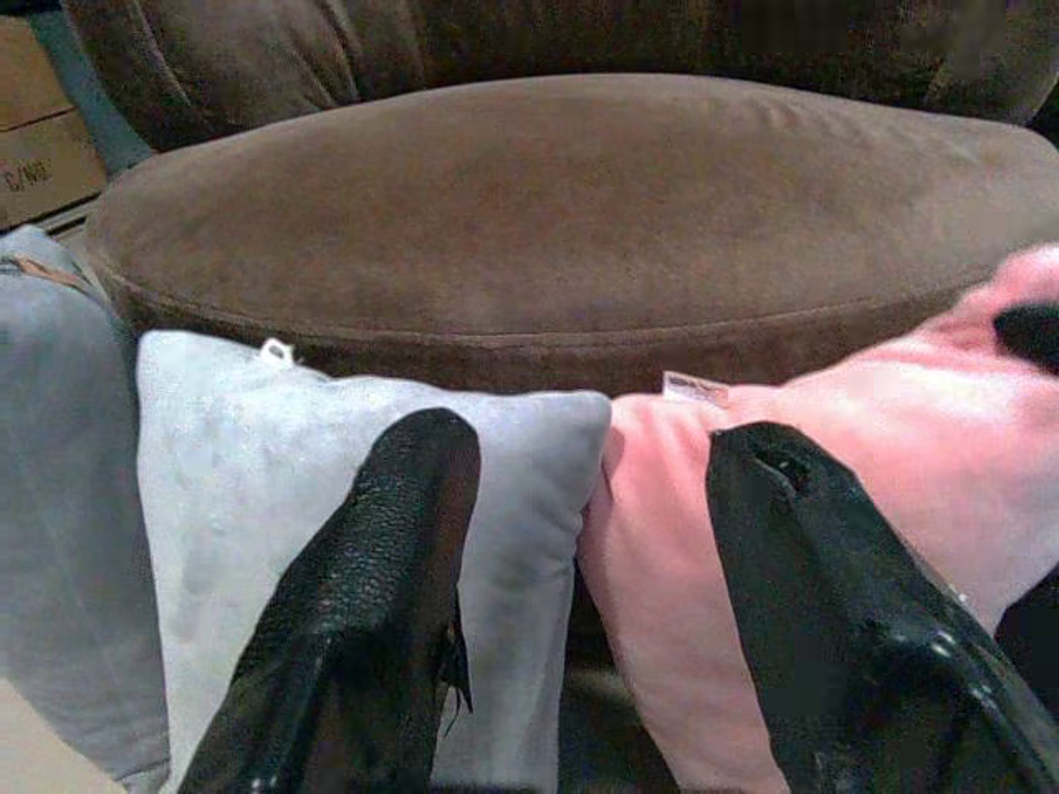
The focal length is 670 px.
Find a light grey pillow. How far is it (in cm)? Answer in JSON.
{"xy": [78, 619], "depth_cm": 45.8}
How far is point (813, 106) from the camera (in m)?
0.452
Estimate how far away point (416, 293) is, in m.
0.362
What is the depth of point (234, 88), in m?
0.637
